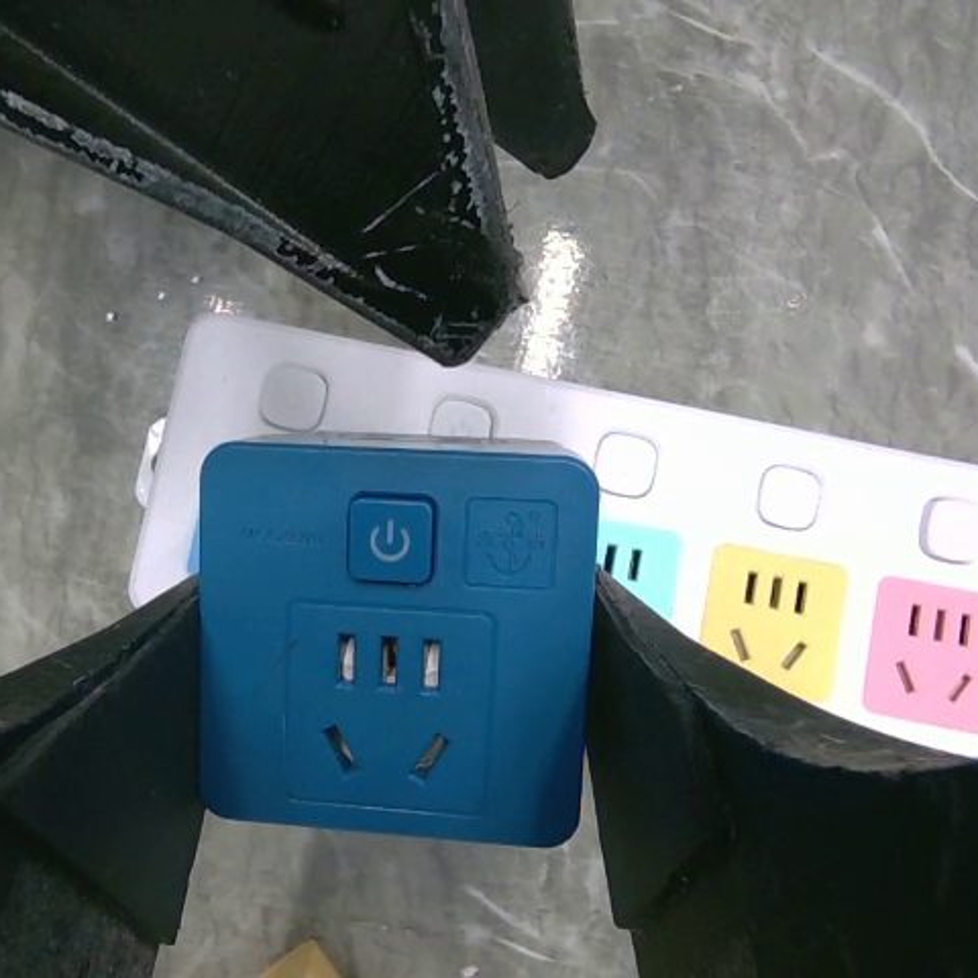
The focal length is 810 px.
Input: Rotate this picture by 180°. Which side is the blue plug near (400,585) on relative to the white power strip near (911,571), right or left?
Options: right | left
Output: right
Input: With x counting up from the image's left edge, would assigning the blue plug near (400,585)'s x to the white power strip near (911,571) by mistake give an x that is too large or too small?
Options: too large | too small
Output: too small
